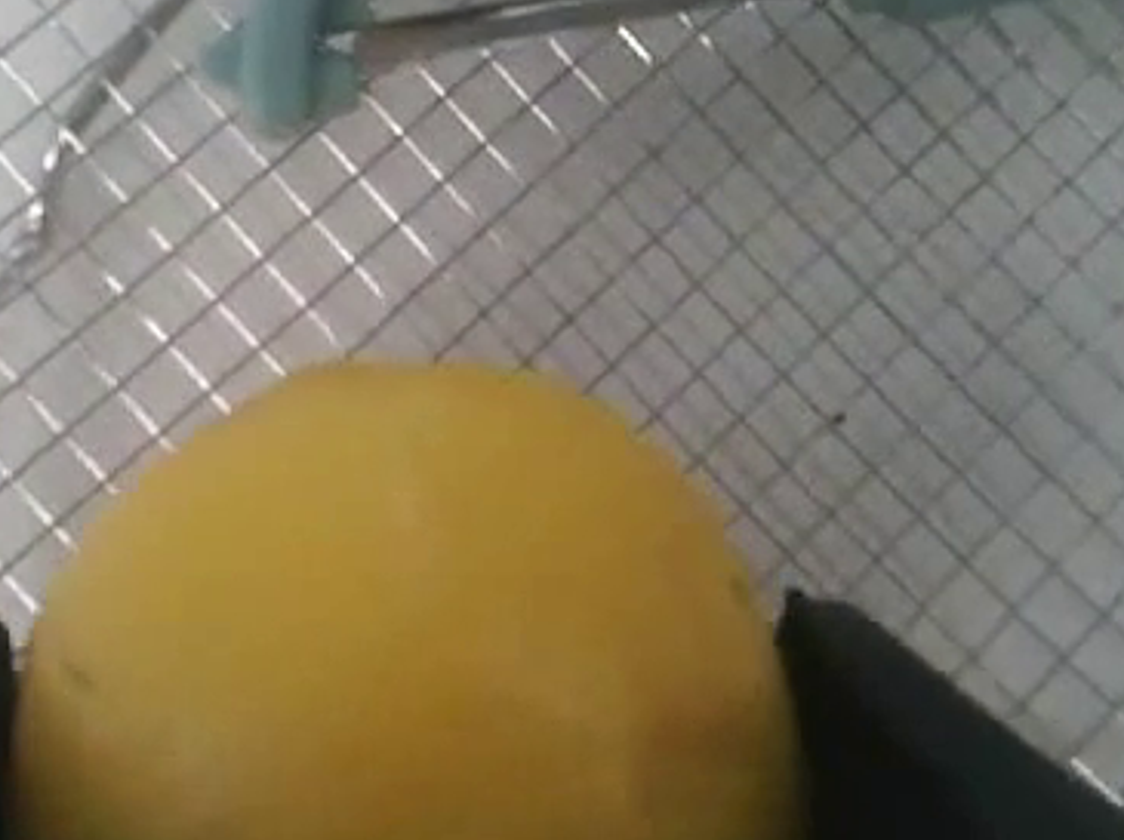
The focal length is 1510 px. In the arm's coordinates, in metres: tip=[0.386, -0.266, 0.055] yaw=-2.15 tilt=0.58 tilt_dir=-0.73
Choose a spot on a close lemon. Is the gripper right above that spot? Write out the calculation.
Close lemon: at (411, 746)
Where the gripper would land: (395, 711)
Gap right in the image ≈ -0.003 m
Gap up in the image ≈ -0.002 m
Image right, in the arm's axes = (cos(yaw), sin(yaw)) = (cos(-2.15), sin(-2.15)) = (-0.547, -0.837)
Image up, in the arm's axes = (-sin(yaw), cos(yaw)) = (0.837, -0.547)
Move = gap right × image right + gap up × image up = -0.003 × (-0.547, -0.837) + (-0.002) × (0.837, -0.547) = (0.000, 0.004) m
Goal = tip + move = (0.386, -0.266) + (0.000, 0.004) = (0.386, -0.262) m
Distance to move = √(0.000² + 0.004²) = 0.004 m
Lined up (within 0.02 m)? 0.004 < 0.02, so yes
